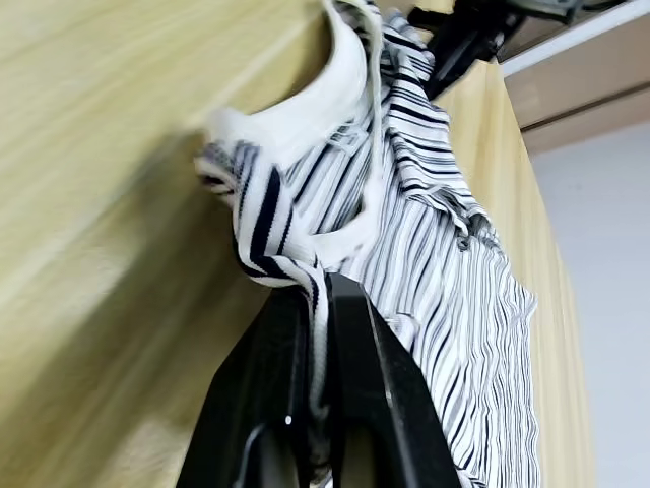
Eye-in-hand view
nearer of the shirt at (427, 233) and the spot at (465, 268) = the shirt at (427, 233)
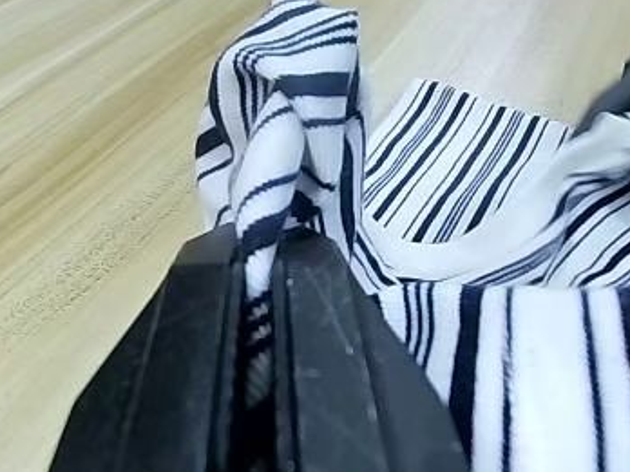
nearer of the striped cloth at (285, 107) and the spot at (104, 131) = the striped cloth at (285, 107)
